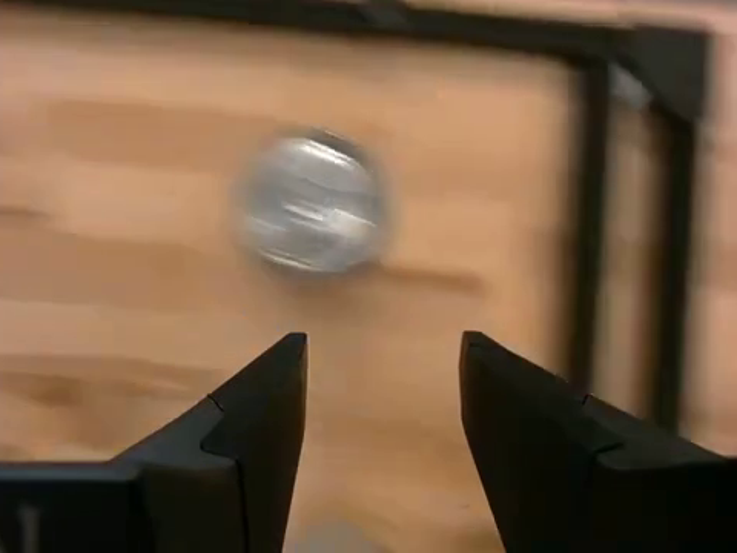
**Question:** I'm checking: point 444,338 further than 700 mm from the camera?
**Answer:** No.

**Question:** How far does point 441,137 lie from the point of view of this shot (millimeters)?
**Answer:** 314

**Question:** Quick one: depth of point 484,155 (millimeters)?
**Answer:** 315

**Question:** What is the distance between point 634,301 and point 151,122, measured point to point (millimeters)?
**Answer:** 321

**Question:** Distance of point 713,377 from the lens (millimeters)?
**Answer:** 313

